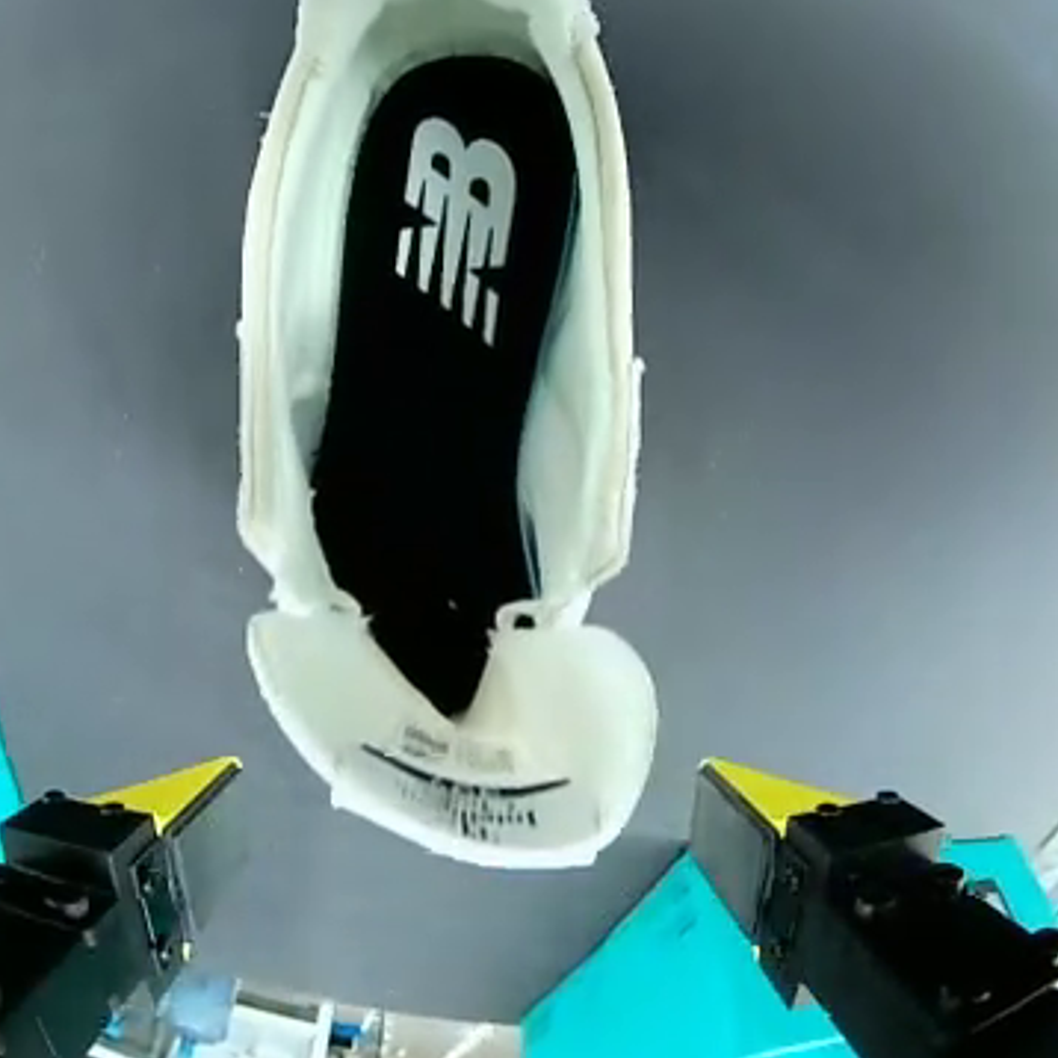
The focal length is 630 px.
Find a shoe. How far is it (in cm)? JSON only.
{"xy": [435, 503], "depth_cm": 18.3}
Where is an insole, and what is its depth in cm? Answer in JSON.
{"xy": [462, 193], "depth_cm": 14.3}
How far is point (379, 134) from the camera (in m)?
0.14
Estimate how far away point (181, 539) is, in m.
0.23
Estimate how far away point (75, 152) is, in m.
0.17
